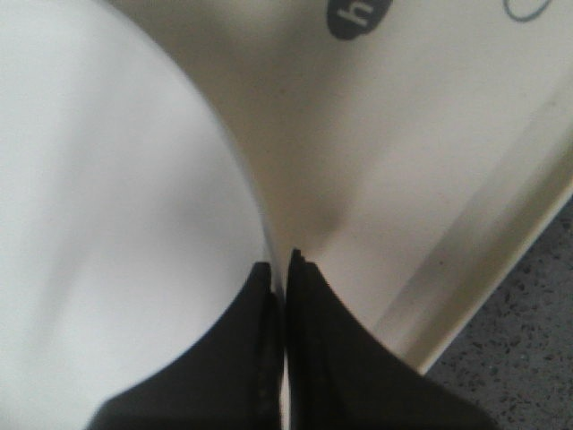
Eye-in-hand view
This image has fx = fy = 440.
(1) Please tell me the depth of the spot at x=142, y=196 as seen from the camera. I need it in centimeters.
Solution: 15.7 cm
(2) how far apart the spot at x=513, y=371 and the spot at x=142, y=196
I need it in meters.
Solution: 0.143 m
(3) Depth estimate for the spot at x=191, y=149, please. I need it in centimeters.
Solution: 14.7 cm
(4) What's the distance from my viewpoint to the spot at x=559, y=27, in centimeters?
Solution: 13.2 cm
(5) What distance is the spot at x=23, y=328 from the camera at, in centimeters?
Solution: 17.9 cm
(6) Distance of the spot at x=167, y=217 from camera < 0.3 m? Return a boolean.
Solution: true
